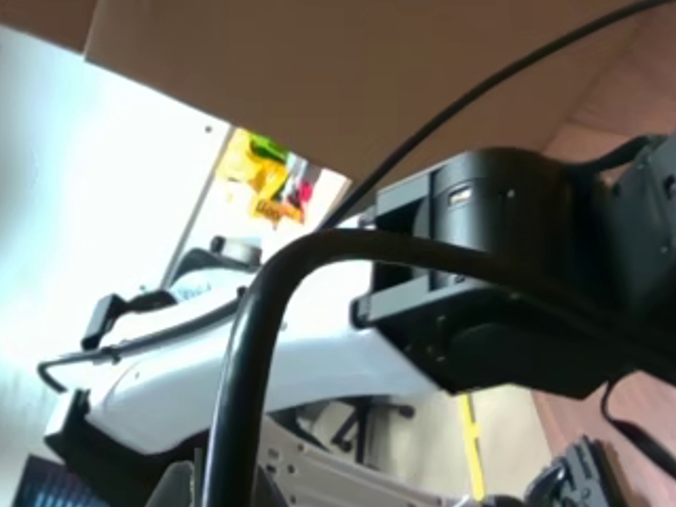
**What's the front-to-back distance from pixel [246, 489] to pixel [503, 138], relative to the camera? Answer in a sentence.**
It's 85.9 cm farther away.

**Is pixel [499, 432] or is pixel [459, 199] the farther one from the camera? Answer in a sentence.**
Pixel [499, 432] is further away.

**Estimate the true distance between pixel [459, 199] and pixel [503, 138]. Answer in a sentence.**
It's about 71.2 cm.

